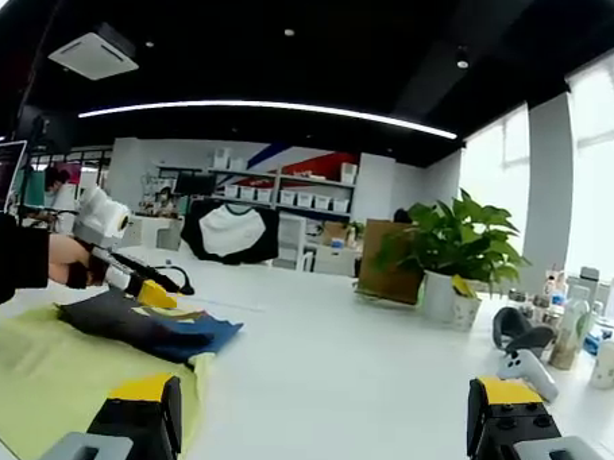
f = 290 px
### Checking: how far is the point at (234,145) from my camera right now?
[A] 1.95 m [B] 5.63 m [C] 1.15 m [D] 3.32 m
[B] 5.63 m

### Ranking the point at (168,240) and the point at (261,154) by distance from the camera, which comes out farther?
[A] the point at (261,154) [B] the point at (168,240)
[A] the point at (261,154)

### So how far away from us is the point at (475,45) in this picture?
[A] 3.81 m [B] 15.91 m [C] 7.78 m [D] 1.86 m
[D] 1.86 m

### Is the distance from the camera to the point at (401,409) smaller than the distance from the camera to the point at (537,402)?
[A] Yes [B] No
[B] No

